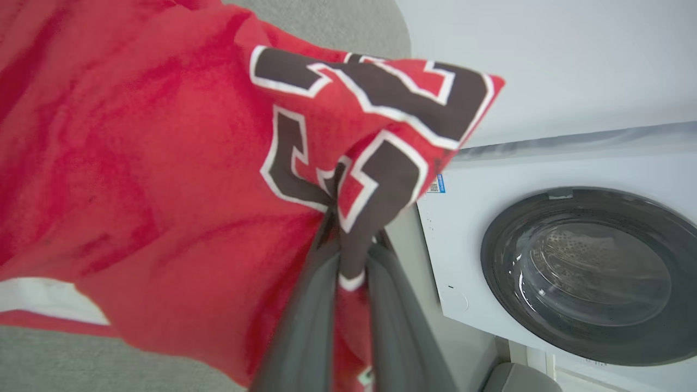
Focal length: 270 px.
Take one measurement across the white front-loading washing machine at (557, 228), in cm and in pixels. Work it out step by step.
Real size ~ 59.2 cm
Edges: (557, 137), (557, 354)
Size in pixels = 354 - 137 = 217 px
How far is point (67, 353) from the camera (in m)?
0.130
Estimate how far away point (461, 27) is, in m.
0.509
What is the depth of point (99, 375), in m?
0.140
